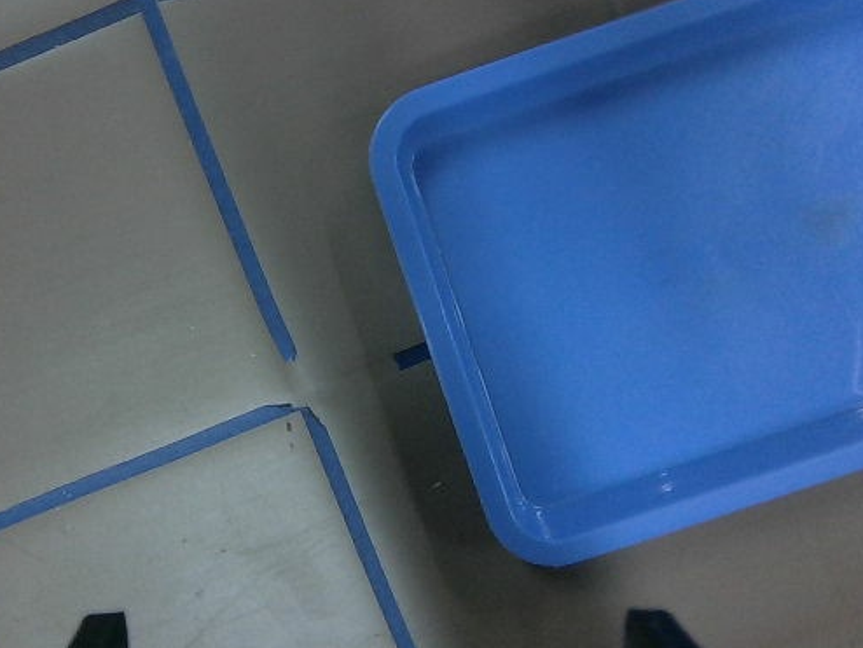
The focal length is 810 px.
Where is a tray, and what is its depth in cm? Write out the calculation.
Position in the image: (629, 203)
Edges: (610, 24), (768, 498)
Apparent size = sqrt((768 - 610)^2 + (498 - 24)^2) = 500 px
Physical size ≈ 25.1 cm
Distance from the camera = focal length * physical size / apparent size = 810 * 25.1 / 500 = 40.7 cm
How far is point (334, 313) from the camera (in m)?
0.455
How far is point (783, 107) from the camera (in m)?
0.435
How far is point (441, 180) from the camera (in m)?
0.445
